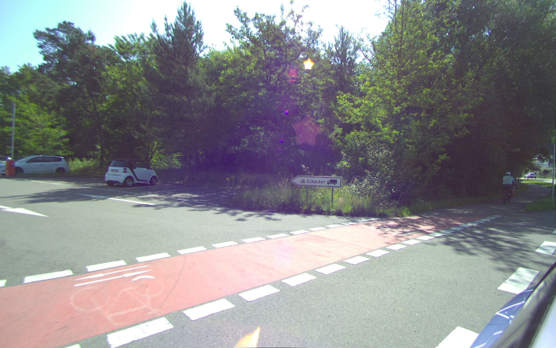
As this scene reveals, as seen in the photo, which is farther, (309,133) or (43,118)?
(43,118)

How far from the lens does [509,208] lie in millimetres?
12502

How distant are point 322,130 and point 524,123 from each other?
13242mm

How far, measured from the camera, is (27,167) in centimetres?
2050

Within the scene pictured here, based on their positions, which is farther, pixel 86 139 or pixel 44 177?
pixel 86 139

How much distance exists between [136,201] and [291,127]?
10164 mm

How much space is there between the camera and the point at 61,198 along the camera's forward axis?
431 inches

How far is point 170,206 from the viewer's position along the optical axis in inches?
409

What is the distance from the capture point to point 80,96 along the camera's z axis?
23071mm

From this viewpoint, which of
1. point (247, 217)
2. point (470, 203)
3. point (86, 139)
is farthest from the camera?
point (86, 139)

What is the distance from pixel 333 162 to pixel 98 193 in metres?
13.2

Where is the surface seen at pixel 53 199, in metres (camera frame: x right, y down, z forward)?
(-8.13, 1.03, 10.60)

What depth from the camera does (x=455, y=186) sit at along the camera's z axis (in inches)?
741

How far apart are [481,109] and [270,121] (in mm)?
13438

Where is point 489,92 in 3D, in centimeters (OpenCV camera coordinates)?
(1207, -421, 1612)

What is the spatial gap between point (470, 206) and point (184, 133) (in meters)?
19.2

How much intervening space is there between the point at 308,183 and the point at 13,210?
944 centimetres

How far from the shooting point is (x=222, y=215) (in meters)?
9.09

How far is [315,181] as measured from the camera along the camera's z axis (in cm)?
1143

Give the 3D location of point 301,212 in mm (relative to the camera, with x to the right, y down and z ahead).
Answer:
(954, 1427, 10276)

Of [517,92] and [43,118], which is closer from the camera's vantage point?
[517,92]

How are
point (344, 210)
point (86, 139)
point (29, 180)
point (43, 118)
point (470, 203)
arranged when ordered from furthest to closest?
point (43, 118)
point (86, 139)
point (29, 180)
point (470, 203)
point (344, 210)

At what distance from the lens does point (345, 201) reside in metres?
10.3
